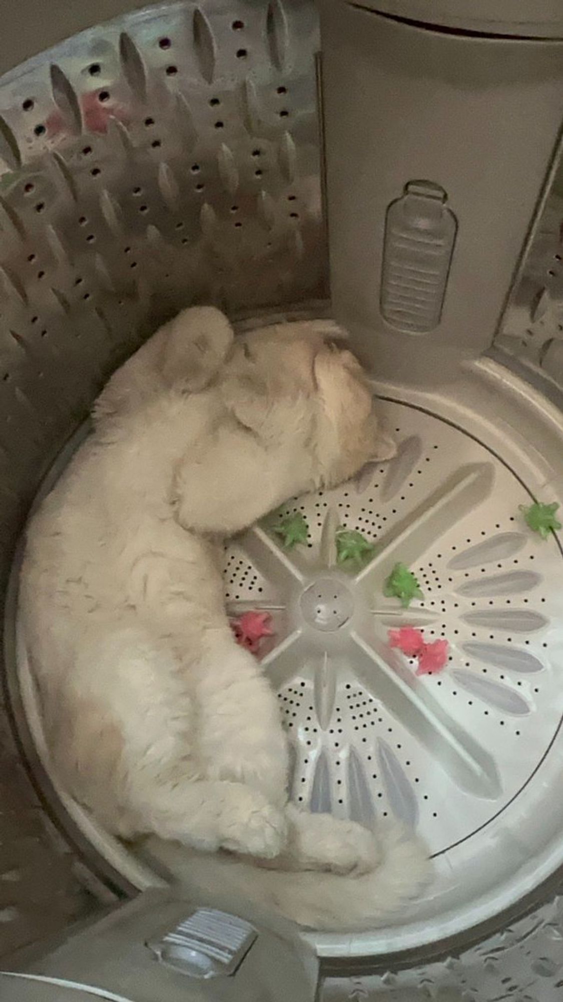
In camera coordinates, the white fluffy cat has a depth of 940 millimeters.
